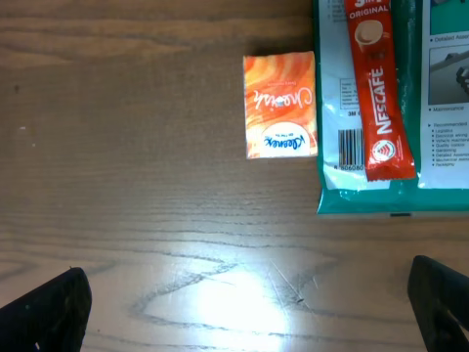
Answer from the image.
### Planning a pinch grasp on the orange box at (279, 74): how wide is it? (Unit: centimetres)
4.9 centimetres.

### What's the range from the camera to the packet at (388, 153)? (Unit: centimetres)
22.4 centimetres.

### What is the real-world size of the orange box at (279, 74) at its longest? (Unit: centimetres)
7.1 centimetres.

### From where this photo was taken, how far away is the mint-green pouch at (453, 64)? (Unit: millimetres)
215 millimetres.

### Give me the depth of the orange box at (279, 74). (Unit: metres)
0.222 metres.

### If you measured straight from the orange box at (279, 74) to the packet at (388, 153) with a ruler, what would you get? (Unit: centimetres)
9.5 centimetres.

